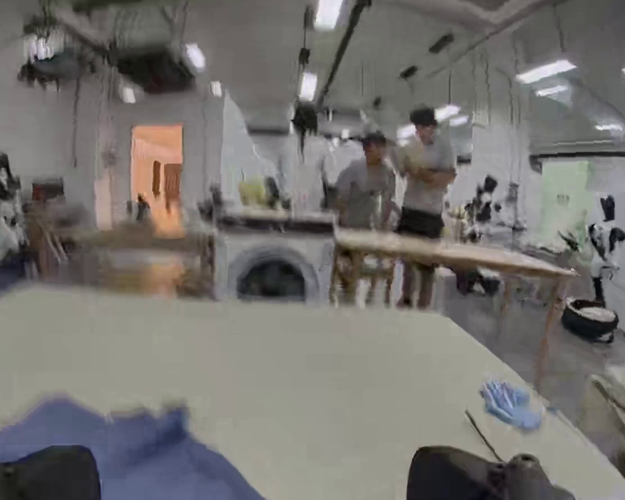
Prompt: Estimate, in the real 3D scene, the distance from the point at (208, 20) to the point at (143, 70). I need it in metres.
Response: 2.79 meters

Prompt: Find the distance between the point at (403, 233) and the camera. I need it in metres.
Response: 2.57 meters

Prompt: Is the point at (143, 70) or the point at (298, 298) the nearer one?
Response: The point at (298, 298)

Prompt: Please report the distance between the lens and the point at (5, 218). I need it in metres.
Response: 2.59 meters

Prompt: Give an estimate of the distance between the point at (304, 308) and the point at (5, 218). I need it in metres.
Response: 3.91 meters

